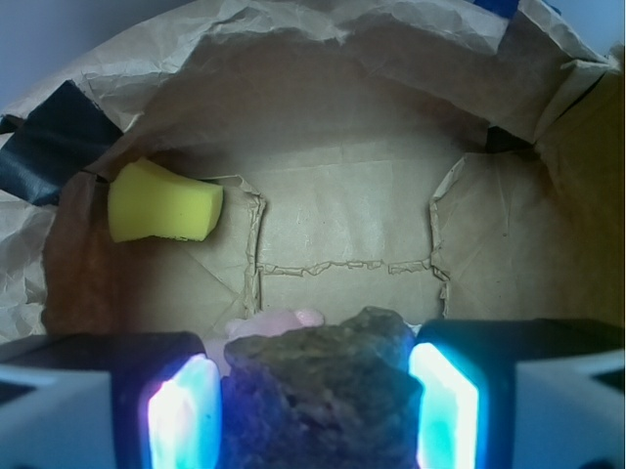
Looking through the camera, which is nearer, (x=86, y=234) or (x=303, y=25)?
(x=303, y=25)

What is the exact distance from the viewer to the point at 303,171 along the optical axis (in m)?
0.194

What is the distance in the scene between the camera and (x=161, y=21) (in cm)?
10.0

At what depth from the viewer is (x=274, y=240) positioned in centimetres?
19.0

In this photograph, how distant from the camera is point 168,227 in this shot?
16.3 cm

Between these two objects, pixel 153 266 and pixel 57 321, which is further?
pixel 153 266

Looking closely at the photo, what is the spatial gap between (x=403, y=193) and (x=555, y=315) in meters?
0.113

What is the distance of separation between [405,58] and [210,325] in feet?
0.548

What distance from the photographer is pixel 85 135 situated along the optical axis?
9.9cm

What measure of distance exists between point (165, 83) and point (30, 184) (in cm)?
5.2

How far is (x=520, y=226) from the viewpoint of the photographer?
186 mm

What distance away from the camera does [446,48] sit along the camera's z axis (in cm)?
11.3

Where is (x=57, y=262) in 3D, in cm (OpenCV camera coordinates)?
(-11.6, 1.1, 14.9)

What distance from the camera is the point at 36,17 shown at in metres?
0.195

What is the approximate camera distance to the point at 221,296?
18.5 centimetres

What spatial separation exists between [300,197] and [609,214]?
0.149m

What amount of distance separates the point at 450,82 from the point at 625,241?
0.336 ft

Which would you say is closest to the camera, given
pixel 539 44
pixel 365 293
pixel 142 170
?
pixel 539 44

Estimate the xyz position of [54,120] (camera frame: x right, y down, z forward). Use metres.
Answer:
(-0.075, -0.037, 0.093)

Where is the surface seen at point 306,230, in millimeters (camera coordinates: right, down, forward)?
(5, -5, 190)

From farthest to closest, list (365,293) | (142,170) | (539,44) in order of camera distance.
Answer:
(365,293) > (142,170) > (539,44)

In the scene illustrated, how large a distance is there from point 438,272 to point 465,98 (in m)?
0.094

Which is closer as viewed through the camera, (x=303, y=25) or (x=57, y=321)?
(x=303, y=25)
